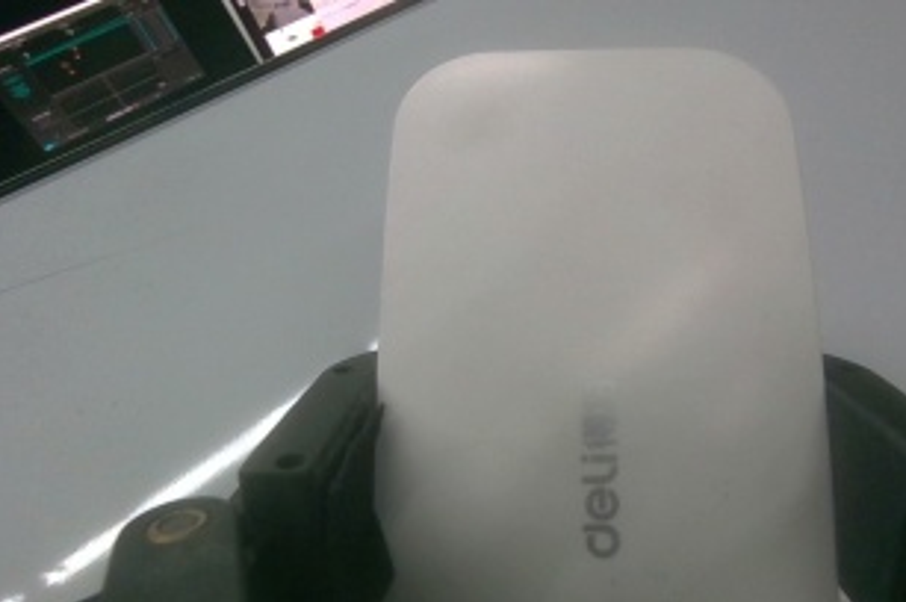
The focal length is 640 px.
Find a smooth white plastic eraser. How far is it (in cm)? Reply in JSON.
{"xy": [603, 494], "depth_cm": 8.3}
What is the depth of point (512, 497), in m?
0.084
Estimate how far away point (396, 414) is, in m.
0.087
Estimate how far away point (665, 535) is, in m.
0.082
